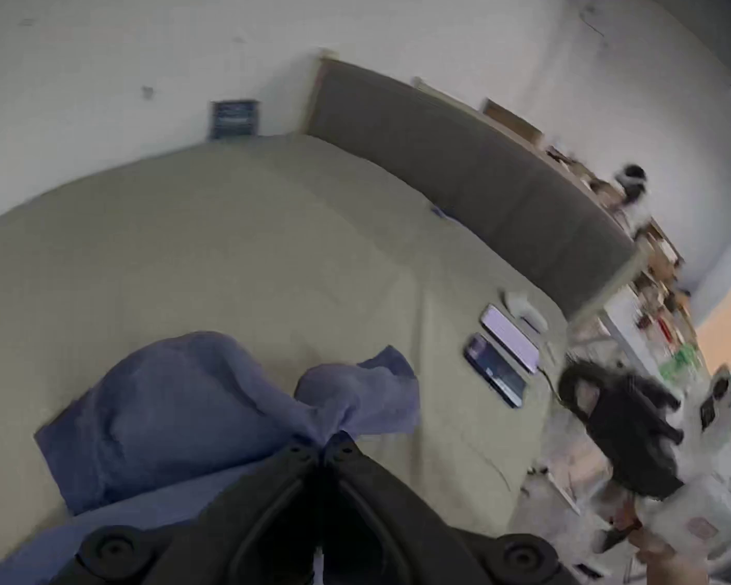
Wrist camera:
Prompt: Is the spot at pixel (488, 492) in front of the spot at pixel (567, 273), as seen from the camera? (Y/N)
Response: Y

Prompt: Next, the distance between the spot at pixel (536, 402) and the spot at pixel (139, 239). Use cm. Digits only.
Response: 81

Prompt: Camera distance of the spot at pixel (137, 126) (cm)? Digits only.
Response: 57

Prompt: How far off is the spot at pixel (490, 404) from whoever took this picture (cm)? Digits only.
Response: 46

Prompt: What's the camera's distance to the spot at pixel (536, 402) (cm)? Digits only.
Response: 51

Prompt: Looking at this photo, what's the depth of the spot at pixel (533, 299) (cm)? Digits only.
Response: 69

